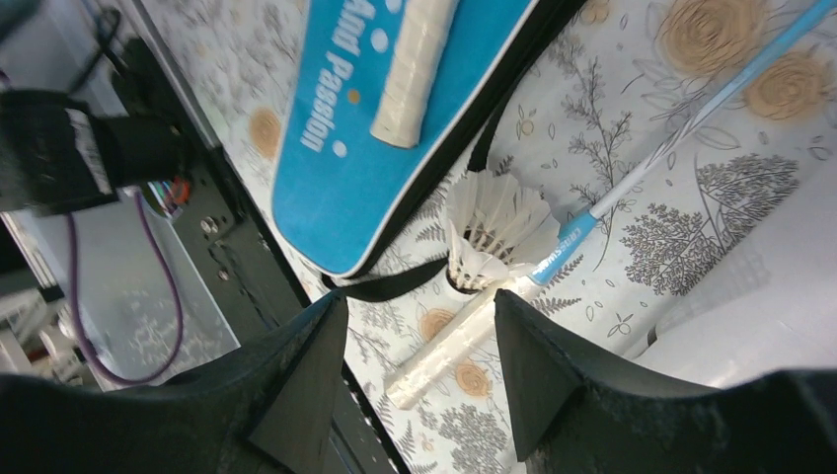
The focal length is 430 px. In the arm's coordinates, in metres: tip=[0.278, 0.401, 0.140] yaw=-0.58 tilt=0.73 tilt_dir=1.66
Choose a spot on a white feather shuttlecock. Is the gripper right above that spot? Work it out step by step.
White feather shuttlecock: pixel (500, 222)
Going straight down, the gripper lands at: (523, 214)
Offset right in the picture ≈ -0.011 m
Offset up in the picture ≈ -0.005 m
Picture right, in the arm's axes = (cos(yaw), sin(yaw)) = (cos(-0.58), sin(-0.58)) = (0.836, -0.548)
Picture up, in the arm's axes = (-sin(yaw), cos(yaw)) = (0.548, 0.836)
Move = offset right · picture right + offset up · picture up = -0.011 · (0.836, -0.548) + (-0.005) · (0.548, 0.836) = (-0.012, 0.002) m
New position = tip + move = (0.278, 0.401) + (-0.012, 0.002) = (0.266, 0.403) m
Length of the move = √((-0.012)² + 0.002²) = 0.012 m
Lined up (within 0.02 m)? 0.012 < 0.02, so yes
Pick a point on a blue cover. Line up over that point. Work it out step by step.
Blue cover: pixel (343, 175)
Going straight down, the gripper lands at: (523, 214)
Offset right in the picture ≈ -0.131 m
Offset up in the picture ≈ 0.014 m
Picture right, in the arm's axes = (cos(yaw), sin(yaw)) = (cos(-0.58), sin(-0.58)) = (0.836, -0.548)
Picture up, in the arm's axes = (-sin(yaw), cos(yaw)) = (0.548, 0.836)
Move = offset right · picture right + offset up · picture up = -0.131 · (0.836, -0.548) + 0.014 · (0.548, 0.836) = (-0.102, 0.083) m
New position = tip + move = (0.278, 0.401) + (-0.102, 0.083) = (0.176, 0.484) m
Length of the move = √((-0.102)² + 0.083²) = 0.132 m
Lined up before moving (within 0.02 m)? 0.132 ≥ 0.02, so no
